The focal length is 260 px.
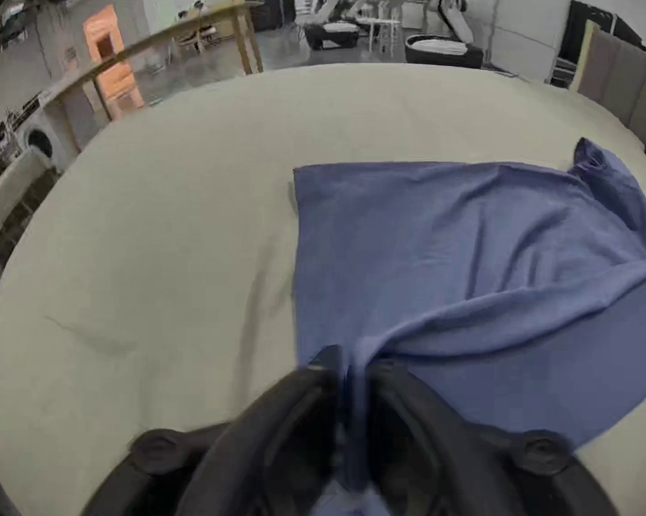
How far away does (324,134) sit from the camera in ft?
1.180

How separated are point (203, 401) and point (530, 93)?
39.06 inches

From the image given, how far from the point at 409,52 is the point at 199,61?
14.659 ft

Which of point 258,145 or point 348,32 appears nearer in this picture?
point 258,145

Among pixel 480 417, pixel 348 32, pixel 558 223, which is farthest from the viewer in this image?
pixel 348 32

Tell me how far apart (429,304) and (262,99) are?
55.2 centimetres

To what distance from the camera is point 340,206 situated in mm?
251

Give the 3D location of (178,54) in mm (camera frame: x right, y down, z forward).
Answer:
(-3518, -4514, 4036)

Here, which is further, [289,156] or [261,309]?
[289,156]

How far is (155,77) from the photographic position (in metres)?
3.882

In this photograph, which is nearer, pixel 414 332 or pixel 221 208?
pixel 414 332

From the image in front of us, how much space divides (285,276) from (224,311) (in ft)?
0.198

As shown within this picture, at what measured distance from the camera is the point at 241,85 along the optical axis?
1.963 feet

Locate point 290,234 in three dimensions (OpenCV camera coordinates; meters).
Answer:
(-0.032, -0.022, 0.247)

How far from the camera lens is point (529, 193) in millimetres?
236

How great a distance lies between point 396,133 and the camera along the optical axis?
0.344 m

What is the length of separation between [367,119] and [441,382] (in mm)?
396

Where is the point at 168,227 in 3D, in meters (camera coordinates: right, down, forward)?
(-0.189, -0.034, 0.278)

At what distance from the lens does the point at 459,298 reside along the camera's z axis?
5.95 inches

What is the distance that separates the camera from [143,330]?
0.659 ft

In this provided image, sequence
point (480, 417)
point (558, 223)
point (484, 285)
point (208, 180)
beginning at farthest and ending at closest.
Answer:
point (208, 180)
point (558, 223)
point (484, 285)
point (480, 417)

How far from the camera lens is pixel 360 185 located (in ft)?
0.855

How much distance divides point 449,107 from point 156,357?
1.921ft
